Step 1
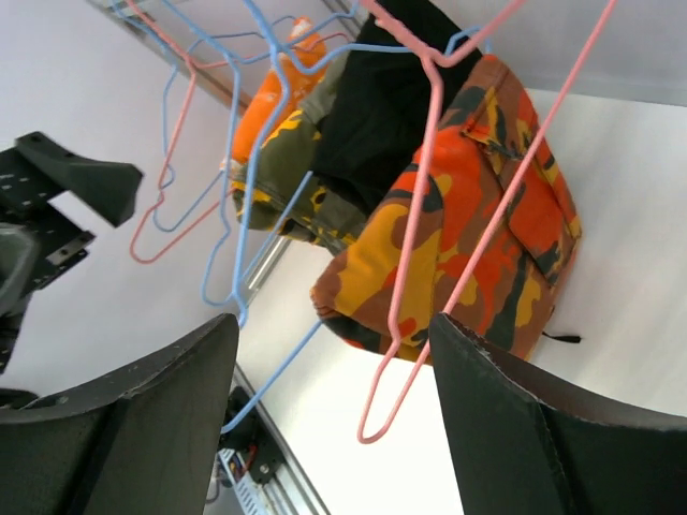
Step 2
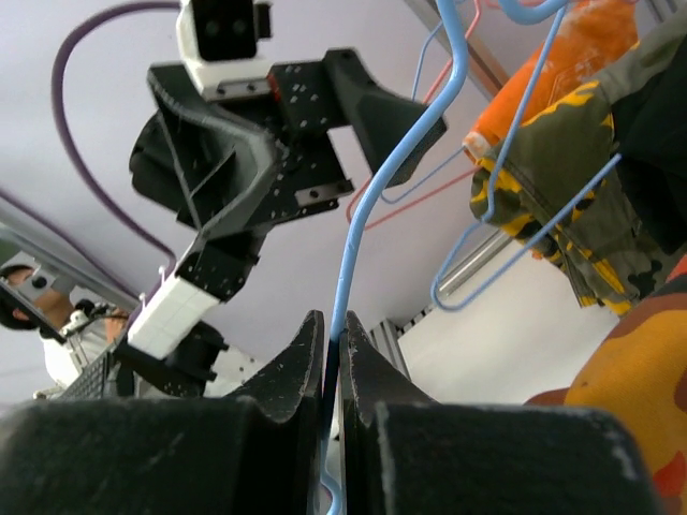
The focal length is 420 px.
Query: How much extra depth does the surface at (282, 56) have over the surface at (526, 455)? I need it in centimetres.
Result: About 61.4 cm.
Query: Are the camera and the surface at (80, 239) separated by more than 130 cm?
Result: No.
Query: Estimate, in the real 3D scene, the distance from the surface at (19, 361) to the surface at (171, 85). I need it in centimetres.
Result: About 289.0 cm.
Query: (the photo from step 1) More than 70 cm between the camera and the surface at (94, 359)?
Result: Yes.
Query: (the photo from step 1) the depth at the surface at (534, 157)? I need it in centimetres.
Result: About 40.6 cm.
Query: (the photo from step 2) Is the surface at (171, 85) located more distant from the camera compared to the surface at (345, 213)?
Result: No.
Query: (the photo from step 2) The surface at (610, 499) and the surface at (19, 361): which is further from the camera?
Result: The surface at (19, 361).
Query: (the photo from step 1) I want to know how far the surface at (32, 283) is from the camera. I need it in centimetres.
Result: About 29.5 cm.
